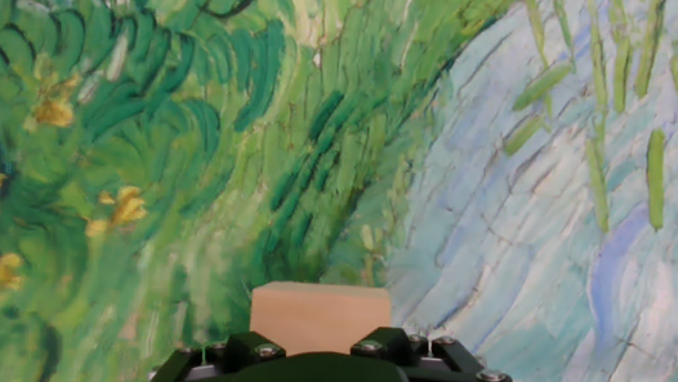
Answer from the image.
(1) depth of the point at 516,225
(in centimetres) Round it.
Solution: Looking through the camera, the point at 516,225 is about 31 centimetres away.
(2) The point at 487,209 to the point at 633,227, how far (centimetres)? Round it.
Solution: A string stretched from the point at 487,209 to the point at 633,227 would measure 8 centimetres.
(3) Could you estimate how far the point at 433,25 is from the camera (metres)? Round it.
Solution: The estimated depth of the point at 433,25 from the camera is 0.32 metres.
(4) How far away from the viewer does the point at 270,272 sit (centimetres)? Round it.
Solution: From the lens, the point at 270,272 is about 32 centimetres away.
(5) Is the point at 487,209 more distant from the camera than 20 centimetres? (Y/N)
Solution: Y
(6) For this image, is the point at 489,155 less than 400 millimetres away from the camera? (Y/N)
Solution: Y
